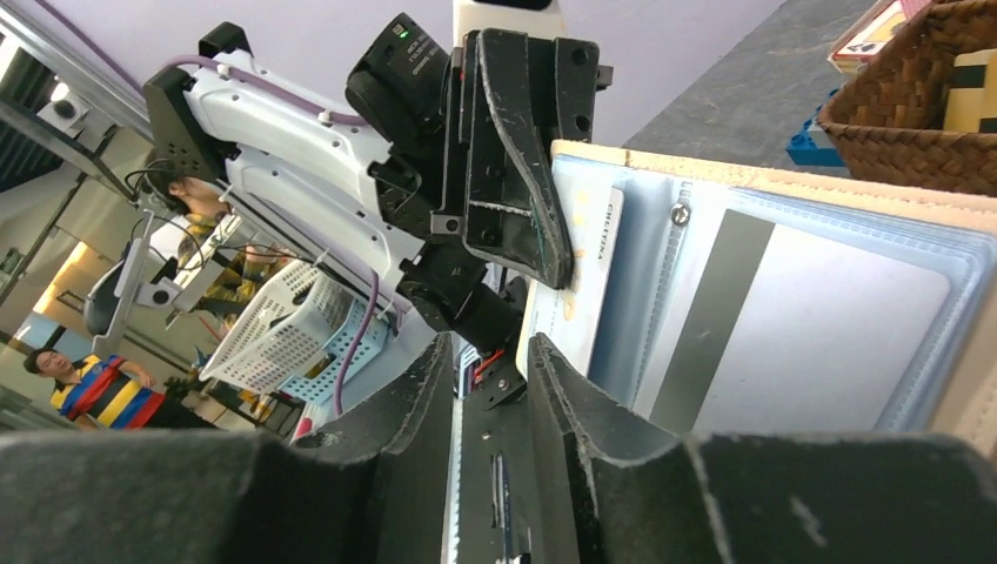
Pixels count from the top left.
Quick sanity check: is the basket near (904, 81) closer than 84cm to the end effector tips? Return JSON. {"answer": true}
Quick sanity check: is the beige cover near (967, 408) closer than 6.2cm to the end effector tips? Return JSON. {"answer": false}
